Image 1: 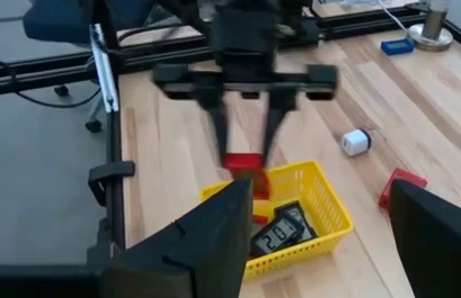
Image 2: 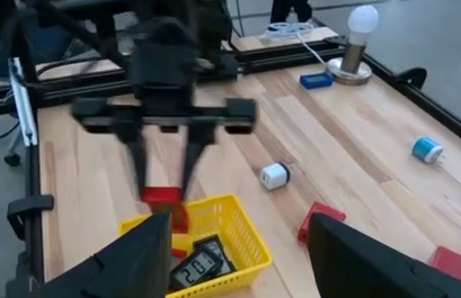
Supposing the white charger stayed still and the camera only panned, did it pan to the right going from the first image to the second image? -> yes
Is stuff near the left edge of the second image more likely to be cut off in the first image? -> no
